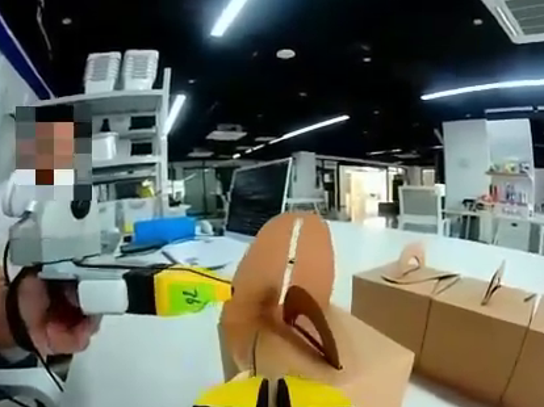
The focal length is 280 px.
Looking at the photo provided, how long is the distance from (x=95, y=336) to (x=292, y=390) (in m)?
0.34

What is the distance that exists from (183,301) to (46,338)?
133 millimetres

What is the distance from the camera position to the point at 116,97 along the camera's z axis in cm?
185.5

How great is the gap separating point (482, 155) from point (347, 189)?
9.208 feet

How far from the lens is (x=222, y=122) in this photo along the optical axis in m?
5.42

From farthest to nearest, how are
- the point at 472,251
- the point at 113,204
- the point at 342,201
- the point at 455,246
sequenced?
the point at 342,201 > the point at 113,204 > the point at 455,246 > the point at 472,251

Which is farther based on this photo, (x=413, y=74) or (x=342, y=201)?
(x=342, y=201)

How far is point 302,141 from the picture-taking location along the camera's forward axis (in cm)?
562.6

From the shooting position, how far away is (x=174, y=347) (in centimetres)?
27.8

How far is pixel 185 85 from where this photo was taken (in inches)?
151.80

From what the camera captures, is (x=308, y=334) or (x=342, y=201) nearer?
(x=308, y=334)

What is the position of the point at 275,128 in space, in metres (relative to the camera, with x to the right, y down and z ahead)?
(0.065, -1.523, 5.429)

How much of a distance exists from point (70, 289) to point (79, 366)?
163 millimetres

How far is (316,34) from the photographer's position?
264.0 cm

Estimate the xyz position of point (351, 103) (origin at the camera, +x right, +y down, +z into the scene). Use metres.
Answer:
(1.364, -1.797, 4.508)

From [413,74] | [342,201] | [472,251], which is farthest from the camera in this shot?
[342,201]

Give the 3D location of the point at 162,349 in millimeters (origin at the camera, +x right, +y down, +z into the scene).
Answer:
(-129, 166, 271)

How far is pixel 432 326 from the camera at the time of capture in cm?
19.8

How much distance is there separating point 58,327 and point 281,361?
0.17 m

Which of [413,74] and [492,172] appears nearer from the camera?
[492,172]

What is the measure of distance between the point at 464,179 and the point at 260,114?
13.159 ft

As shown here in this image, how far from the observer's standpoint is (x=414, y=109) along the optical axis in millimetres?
4366

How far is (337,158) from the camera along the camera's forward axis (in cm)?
556.5
